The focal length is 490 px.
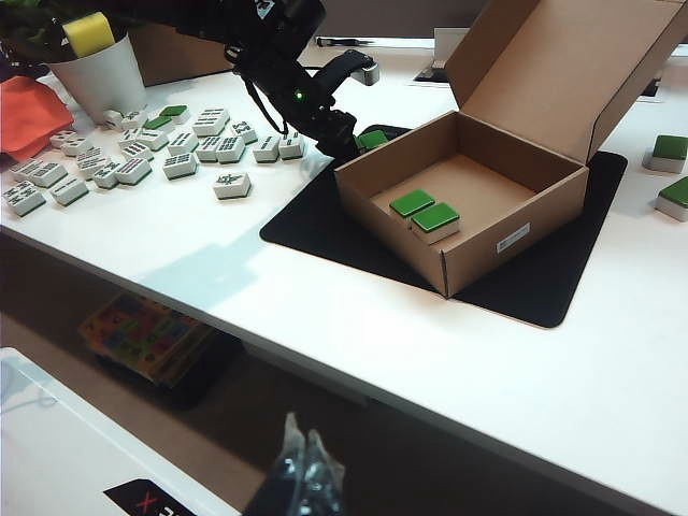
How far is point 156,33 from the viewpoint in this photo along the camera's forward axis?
100.6 centimetres

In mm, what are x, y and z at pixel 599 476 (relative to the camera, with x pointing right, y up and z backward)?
(171, -152, -337)

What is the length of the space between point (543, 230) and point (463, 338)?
15.3 centimetres

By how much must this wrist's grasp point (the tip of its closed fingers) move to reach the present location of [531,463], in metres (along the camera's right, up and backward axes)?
(0.143, -0.116, -0.267)

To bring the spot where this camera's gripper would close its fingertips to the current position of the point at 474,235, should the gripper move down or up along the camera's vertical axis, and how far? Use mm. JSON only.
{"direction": "up", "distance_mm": 56}

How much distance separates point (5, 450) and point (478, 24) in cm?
65.8

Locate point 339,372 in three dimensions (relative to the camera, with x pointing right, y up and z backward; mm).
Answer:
(-10, -106, -445)

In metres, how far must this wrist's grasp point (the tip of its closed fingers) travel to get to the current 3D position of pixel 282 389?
1.339

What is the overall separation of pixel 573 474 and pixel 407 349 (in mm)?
159

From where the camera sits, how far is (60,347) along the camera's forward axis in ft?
5.498

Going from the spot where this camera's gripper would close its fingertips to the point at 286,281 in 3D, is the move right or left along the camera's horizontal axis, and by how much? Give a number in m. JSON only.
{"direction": "left", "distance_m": 0.062}

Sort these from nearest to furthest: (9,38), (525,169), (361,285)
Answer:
1. (361,285)
2. (525,169)
3. (9,38)

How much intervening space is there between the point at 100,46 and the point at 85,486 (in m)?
0.772

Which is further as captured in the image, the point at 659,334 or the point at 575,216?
the point at 575,216

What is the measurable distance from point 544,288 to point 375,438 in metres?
0.877

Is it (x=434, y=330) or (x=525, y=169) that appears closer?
(x=434, y=330)

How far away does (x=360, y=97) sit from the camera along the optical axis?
85.5 cm

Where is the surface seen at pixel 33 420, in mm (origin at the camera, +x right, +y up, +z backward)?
(-291, -151, -450)

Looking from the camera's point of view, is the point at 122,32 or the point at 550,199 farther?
the point at 122,32

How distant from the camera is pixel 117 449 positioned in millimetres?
407

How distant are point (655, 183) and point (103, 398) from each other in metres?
1.511

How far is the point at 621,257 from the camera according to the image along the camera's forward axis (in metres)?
0.477

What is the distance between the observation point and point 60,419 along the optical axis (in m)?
0.444

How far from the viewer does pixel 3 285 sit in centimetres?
200.8

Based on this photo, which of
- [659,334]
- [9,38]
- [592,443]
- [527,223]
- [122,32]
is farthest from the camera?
[122,32]

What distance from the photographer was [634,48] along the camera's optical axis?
19.76 inches

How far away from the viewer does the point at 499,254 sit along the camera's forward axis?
1.582 ft
